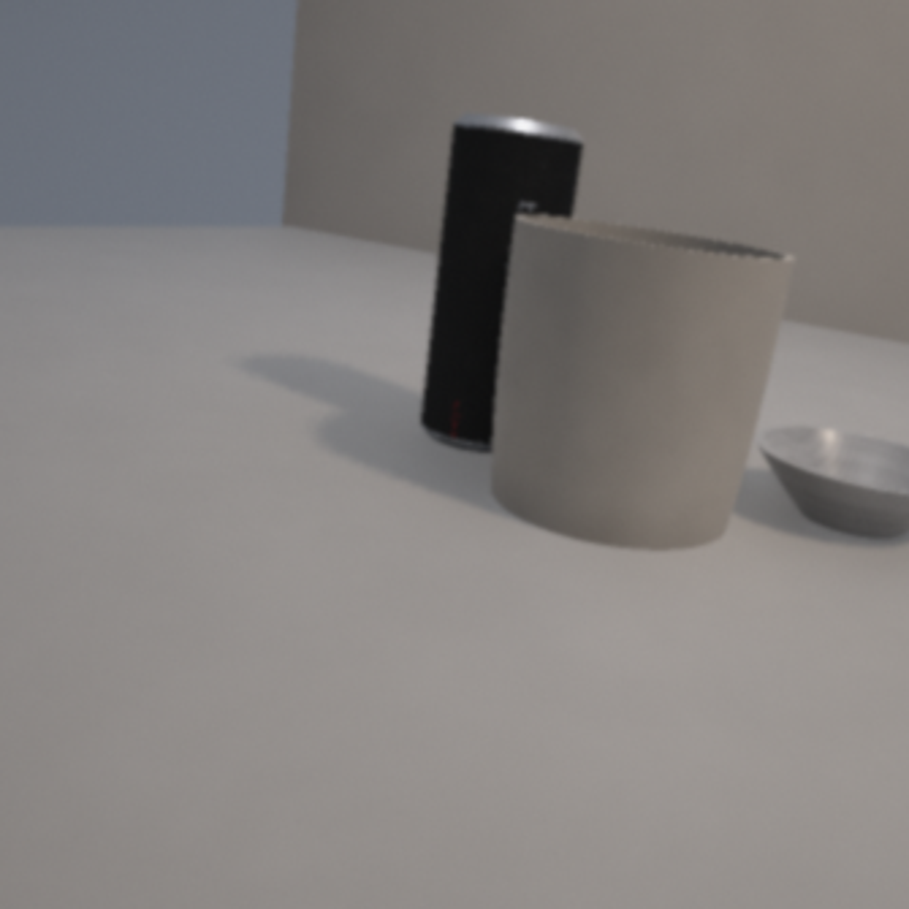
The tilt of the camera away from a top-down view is 73°.
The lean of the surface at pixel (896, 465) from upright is 41°.
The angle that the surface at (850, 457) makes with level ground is 48°.
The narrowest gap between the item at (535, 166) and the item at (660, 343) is 0.8 cm.
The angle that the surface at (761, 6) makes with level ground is 90°.
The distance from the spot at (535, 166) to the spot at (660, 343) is 11.0 cm.
